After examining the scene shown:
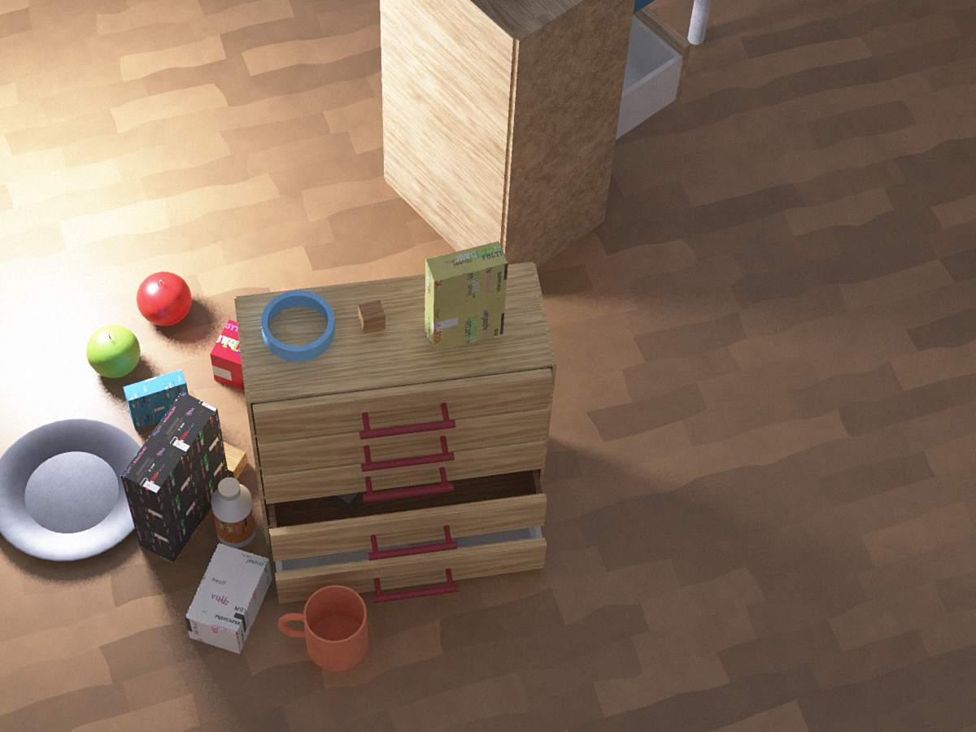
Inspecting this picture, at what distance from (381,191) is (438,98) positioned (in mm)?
345

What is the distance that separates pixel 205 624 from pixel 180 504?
170 mm

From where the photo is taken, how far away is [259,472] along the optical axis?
2.533m

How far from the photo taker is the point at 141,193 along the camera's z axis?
306.7 centimetres

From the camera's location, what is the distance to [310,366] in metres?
2.409

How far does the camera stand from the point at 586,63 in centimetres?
266.4

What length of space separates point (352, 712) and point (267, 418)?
46.9cm

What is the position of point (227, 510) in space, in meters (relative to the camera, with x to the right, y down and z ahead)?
(-0.360, 0.199, 2.659)

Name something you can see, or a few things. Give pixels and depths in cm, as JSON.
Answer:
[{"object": "bottle", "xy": [233, 513], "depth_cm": 266.2}]

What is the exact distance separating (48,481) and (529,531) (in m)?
0.697

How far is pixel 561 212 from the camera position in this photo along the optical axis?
2937 mm

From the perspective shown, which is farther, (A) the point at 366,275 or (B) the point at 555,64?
(A) the point at 366,275

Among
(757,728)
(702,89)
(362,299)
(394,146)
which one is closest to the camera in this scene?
(362,299)

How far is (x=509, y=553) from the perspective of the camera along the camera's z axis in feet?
8.773

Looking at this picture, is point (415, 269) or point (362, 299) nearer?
point (362, 299)

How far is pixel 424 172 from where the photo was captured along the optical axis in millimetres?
2956

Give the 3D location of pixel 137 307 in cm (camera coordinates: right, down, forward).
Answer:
(-52.9, -8.8, 291.0)

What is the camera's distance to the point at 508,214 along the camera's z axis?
281.9 centimetres
